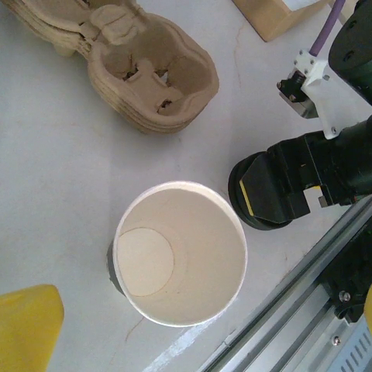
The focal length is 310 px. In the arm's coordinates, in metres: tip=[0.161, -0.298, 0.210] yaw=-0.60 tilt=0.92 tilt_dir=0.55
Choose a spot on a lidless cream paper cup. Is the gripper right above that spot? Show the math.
Lidless cream paper cup: pixel (180, 252)
Going straight down, the gripper lands at: (136, 301)
Error right in the image ≈ 0.060 m
Error up in the image ≈ 0.042 m
Image right, in the arm's axes = (cos(yaw), sin(yaw)) = (cos(-0.60), sin(-0.60)) = (0.825, -0.565)
Image up, in the arm's axes = (-sin(yaw), cos(yaw)) = (0.565, 0.825)
Move = error right × image right + error up × image up = 0.060 × (0.825, -0.565) + 0.042 × (0.565, 0.825) = (0.073, 0.001) m
Goal = tip + move = (0.161, -0.298) + (0.073, 0.001) = (0.234, -0.297) m
Distance to move = √(0.073² + 0.001²) = 0.073 m
Lined up (within 0.02 m)? 0.073 ≥ 0.02, so no
